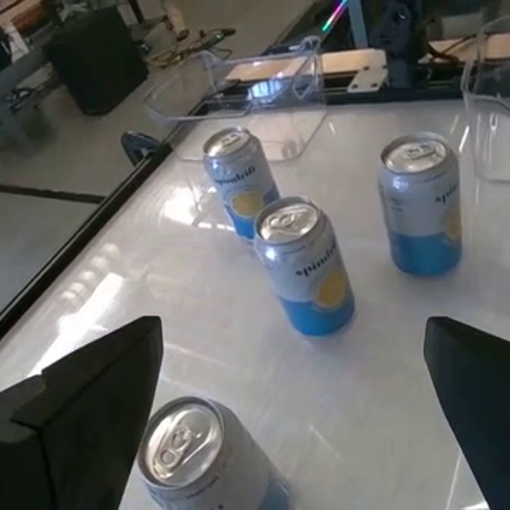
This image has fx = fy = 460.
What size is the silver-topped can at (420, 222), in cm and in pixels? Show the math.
Physical span ≈ 12.9 cm
Edge pixels: (416, 133), (423, 275)
Apparent span = √((423 - 416)² + (275 - 133)²) = 142 px
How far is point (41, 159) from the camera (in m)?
3.191
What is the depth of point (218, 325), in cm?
48.1
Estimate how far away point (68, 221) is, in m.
2.469
